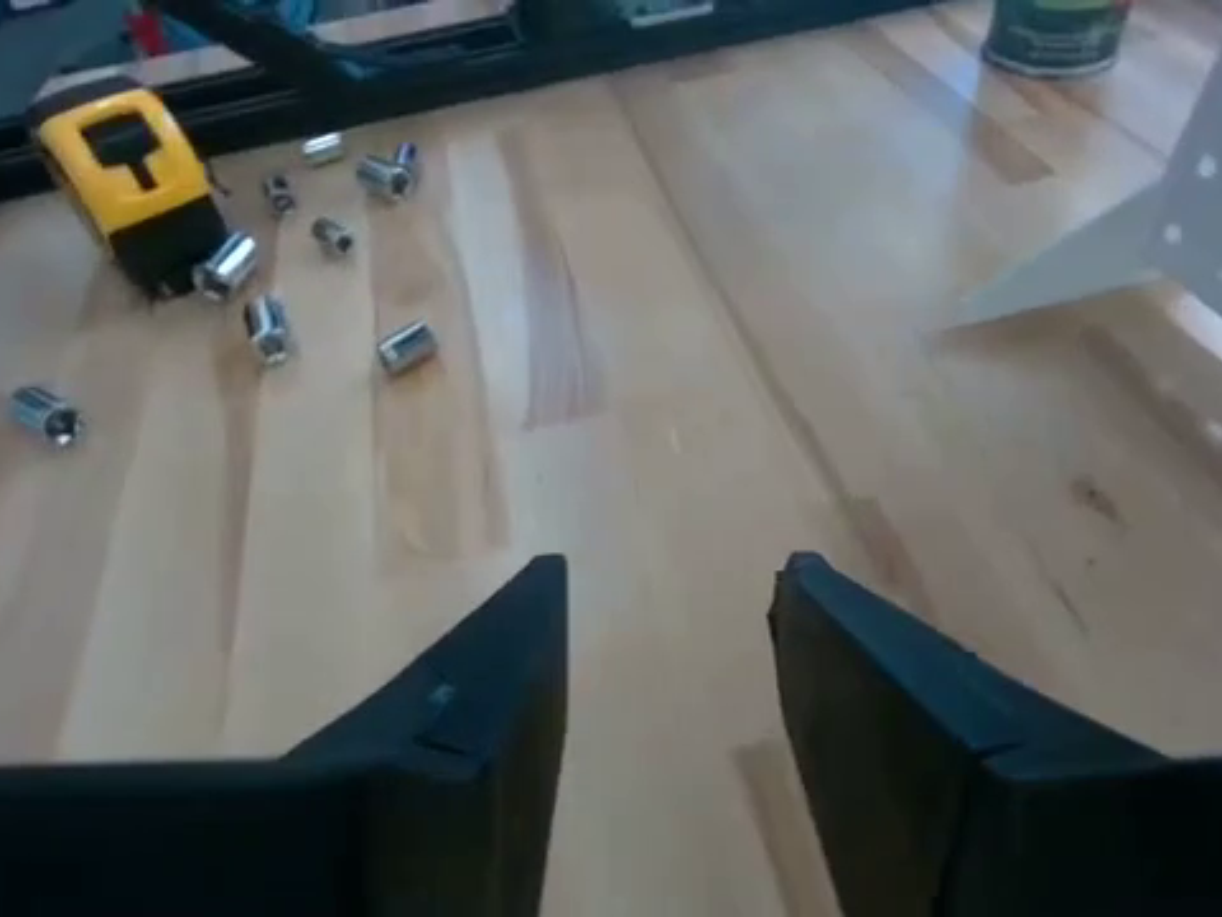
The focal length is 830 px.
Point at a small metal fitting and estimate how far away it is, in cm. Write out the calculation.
Position in the image: (39, 408)
Endpoints: (13, 393), (79, 436)
Apparent span = √((79 - 13)² + (436 - 393)²) = 79 px
True span ≈ 3.1 cm
Depth = focal length · true span / apparent span = 830 · 3.1 / 79 = 32.6 cm
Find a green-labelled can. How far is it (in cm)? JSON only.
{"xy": [1052, 36], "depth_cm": 41.3}
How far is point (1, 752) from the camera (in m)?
0.226
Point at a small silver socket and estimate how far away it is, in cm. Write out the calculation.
Position in the image: (227, 268)
Endpoints: (203, 292), (254, 242)
Apparent span = √((254 - 203)² + (292 - 242)²) = 71 px
True span ≈ 3.1 cm
Depth = focal length · true span / apparent span = 830 · 3.1 / 71 = 36.2 cm
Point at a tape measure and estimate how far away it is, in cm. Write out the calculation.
Position in the image: (126, 164)
Endpoints: (81, 218), (187, 143)
Apparent span = √((187 - 81)² + (218 - 143)²) = 130 px
True span ≈ 5.5 cm
Depth = focal length · true span / apparent span = 830 · 5.5 / 130 = 35.1 cm
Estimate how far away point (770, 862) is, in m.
0.187
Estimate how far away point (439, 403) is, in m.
0.307
